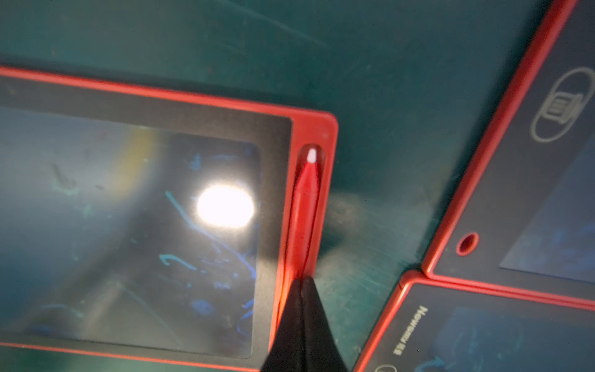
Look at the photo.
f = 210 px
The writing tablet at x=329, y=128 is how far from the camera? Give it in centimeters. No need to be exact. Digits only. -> 7
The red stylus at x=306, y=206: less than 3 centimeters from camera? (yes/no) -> no
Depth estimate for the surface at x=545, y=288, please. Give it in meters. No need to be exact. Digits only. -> 0.10
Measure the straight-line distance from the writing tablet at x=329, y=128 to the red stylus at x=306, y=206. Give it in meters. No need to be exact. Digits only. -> 0.03
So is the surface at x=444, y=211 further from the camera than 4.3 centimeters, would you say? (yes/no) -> yes
